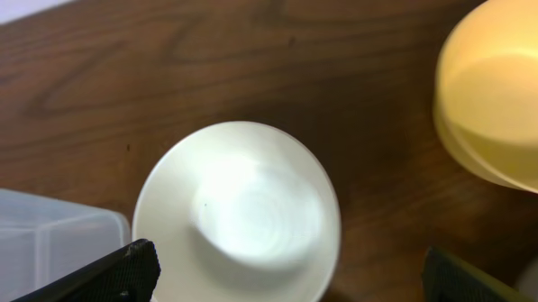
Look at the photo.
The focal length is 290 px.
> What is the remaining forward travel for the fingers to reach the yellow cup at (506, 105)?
121 mm.
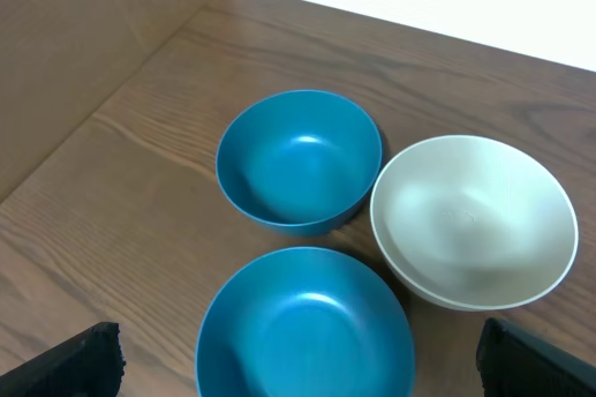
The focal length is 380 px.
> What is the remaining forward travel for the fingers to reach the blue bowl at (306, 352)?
176 mm.
